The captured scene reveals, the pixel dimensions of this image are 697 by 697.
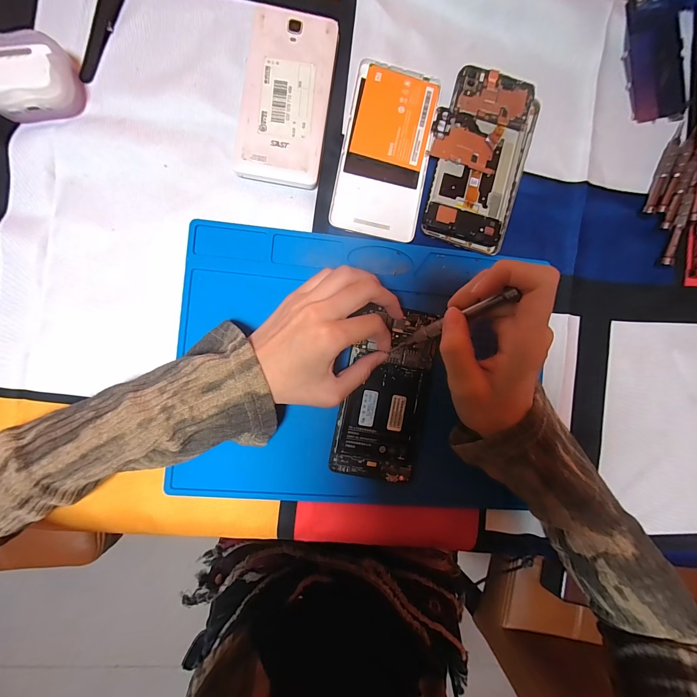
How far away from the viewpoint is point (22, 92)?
23.7 centimetres

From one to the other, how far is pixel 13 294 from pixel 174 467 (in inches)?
7.46

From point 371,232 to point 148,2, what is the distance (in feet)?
0.88

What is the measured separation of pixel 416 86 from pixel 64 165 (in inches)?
11.90

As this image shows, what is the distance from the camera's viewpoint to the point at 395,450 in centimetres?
27.5

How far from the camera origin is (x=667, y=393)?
308 millimetres

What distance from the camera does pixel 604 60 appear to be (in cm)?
29.6

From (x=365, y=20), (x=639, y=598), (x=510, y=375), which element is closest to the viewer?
(x=510, y=375)

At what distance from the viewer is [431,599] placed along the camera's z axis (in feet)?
1.44

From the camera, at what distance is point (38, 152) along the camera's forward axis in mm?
252

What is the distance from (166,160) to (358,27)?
0.21 meters

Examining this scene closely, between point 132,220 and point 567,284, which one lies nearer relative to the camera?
point 132,220

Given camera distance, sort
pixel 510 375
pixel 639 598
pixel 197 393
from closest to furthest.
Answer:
pixel 510 375 → pixel 197 393 → pixel 639 598

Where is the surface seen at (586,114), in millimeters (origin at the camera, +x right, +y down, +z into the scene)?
(224, -221, 298)

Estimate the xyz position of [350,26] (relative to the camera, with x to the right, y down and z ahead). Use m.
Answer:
(0.002, -0.286, 0.281)

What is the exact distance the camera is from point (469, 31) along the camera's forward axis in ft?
0.96

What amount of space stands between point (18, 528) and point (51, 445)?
0.08 m

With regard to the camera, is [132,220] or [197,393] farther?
[132,220]

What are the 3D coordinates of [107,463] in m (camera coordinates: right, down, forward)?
(-0.164, 0.078, 0.216)

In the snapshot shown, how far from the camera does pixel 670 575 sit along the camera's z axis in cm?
24.3

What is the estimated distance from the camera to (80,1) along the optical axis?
263 millimetres

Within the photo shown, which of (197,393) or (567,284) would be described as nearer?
(197,393)

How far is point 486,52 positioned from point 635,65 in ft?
0.48
